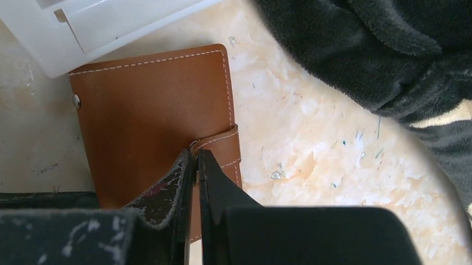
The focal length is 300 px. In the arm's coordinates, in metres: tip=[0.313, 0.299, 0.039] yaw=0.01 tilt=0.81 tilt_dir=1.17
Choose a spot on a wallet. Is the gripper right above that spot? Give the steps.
Wallet: at (153, 99)
Spot straight below the gripper: (183, 144)
Gap right in the picture ≈ -0.021 m
Gap up in the picture ≈ 0.027 m
Picture right, in the arm's axes = (cos(yaw), sin(yaw)) = (cos(0.01), sin(0.01)) = (1.000, 0.010)
Picture up, in the arm's axes = (-sin(yaw), cos(yaw)) = (-0.010, 1.000)
Move = gap right * picture right + gap up * picture up = -0.021 * (1.000, 0.010) + 0.027 * (-0.010, 1.000) = (-0.021, 0.027) m
New position = tip + move = (0.313, 0.299) + (-0.021, 0.027) = (0.292, 0.326) m
Distance to move = sqrt((-0.021)^2 + 0.027^2) = 0.034 m
Lined up (within 0.02 m)? 0.034 >= 0.02, so no
